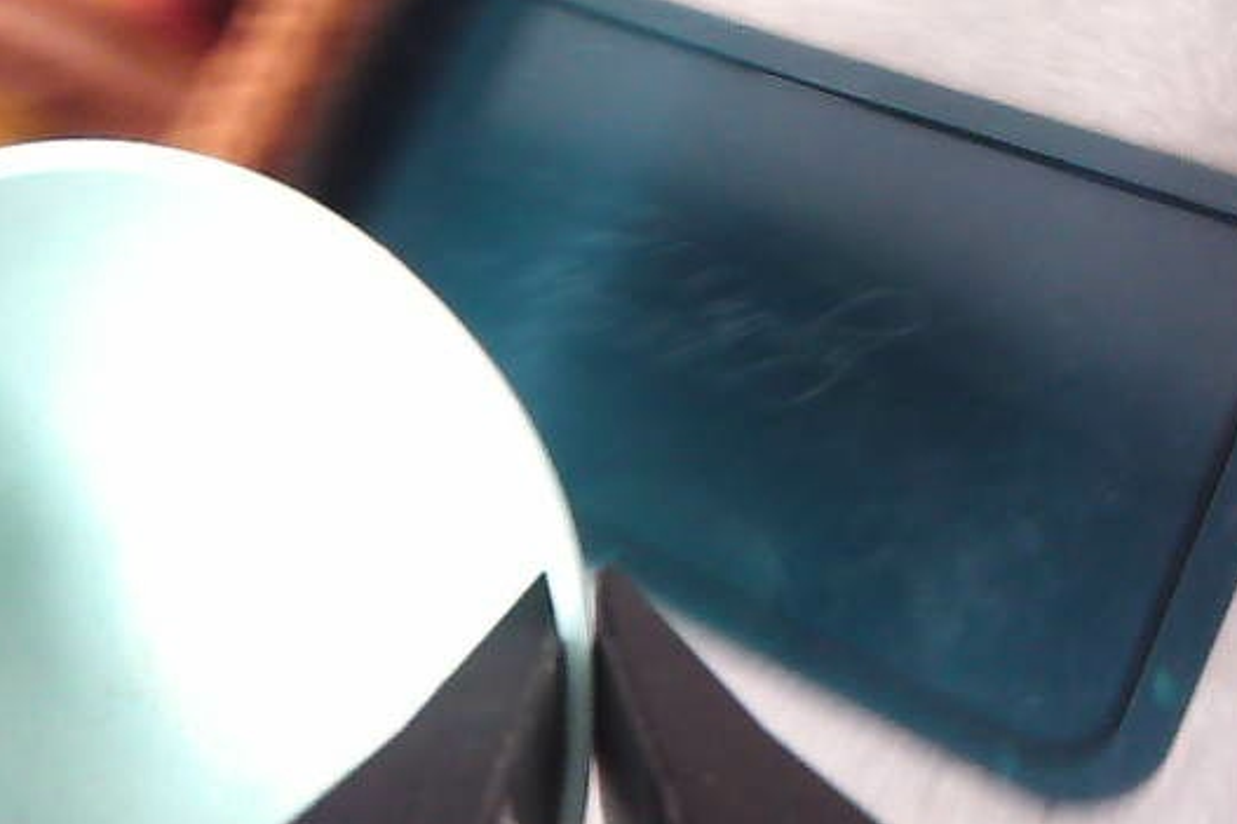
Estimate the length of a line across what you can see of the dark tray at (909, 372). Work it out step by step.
Actual size ≈ 15.6 cm
Opposite edges: (681, 604), (895, 75)
Apparent size = sqrt((895 - 681)^2 + (604 - 75)^2) = 571 px
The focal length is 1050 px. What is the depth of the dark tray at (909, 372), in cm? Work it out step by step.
Depth = focal length * actual size / apparent size = 1050 * 15.6 / 571 = 28.7 cm
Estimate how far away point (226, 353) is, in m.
0.13
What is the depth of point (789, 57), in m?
0.30
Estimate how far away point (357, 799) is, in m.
0.08
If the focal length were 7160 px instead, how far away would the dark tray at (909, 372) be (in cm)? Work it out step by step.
Depth = focal length * actual size / apparent size = 7160 * 15.6 / 571 = 195.6 cm
